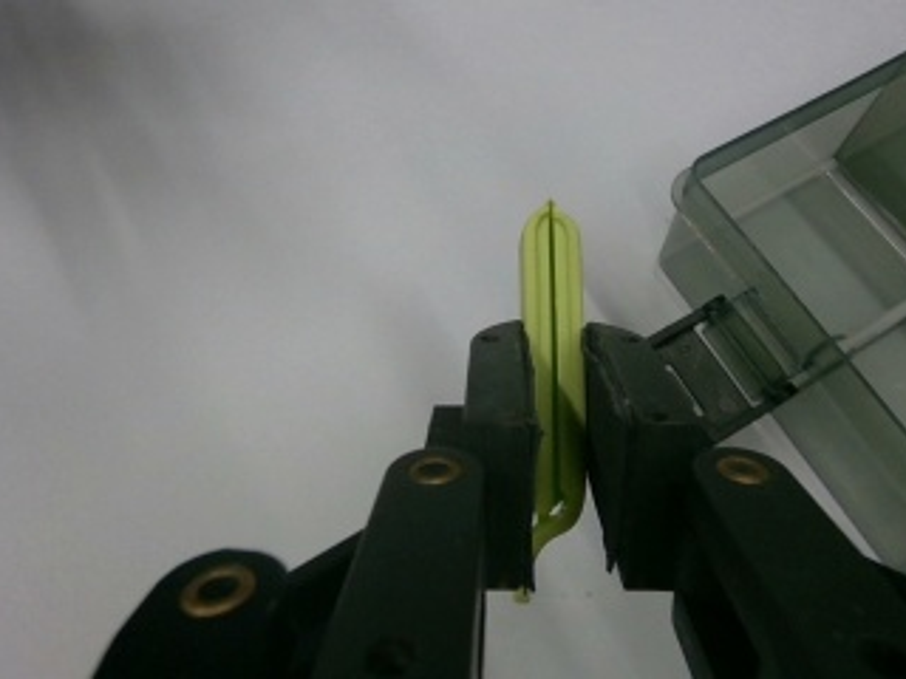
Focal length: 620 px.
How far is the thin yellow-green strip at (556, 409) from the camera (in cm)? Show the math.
Physical size ≈ 4.7 cm
Endpoints: (548, 202), (561, 533)
Size in pixels = sqrt((561 - 548)^2 + (533 - 202)^2) = 331 px
Distance from the camera = focal length * physical size / size in pixels = 620 * 4.7 / 331 = 8.8 cm
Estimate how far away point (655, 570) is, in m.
0.078
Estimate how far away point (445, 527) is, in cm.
6.0
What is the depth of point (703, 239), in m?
0.133
